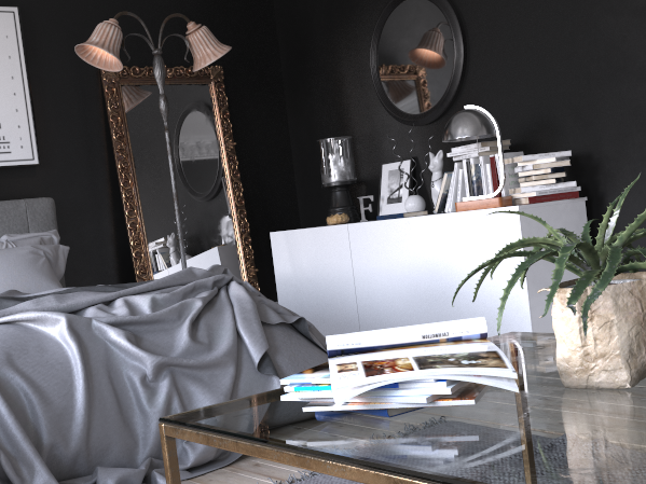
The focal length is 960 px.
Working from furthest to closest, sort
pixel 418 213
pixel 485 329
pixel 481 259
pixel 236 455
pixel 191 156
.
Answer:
pixel 191 156 → pixel 418 213 → pixel 481 259 → pixel 236 455 → pixel 485 329

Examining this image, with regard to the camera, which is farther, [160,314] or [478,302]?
[478,302]

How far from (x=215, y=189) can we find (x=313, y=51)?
1.31 metres

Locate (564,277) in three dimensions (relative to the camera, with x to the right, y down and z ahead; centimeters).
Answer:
(132, 20, 522)

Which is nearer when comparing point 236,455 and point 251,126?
point 236,455

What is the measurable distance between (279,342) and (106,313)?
2.50 feet

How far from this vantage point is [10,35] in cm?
640

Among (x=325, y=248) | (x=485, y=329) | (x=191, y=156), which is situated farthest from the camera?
(x=191, y=156)

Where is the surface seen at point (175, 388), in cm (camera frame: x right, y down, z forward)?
(-60, 59, 384)

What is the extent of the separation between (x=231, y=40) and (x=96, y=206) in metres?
1.74

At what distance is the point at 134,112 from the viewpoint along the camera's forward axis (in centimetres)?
690

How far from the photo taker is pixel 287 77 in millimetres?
7695

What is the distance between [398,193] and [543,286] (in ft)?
5.83

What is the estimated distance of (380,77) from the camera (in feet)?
22.1

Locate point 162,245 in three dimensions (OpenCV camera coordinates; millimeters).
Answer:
(-1155, 24, 6884)

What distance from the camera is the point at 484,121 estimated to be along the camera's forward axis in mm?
5282

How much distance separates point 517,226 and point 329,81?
2.67 metres

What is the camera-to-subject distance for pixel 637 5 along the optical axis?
16.7 ft

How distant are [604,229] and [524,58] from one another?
4153 millimetres

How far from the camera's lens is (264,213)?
298 inches

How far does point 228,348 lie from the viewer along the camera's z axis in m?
4.01

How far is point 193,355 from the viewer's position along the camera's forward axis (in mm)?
3975

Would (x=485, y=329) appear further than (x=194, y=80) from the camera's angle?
No
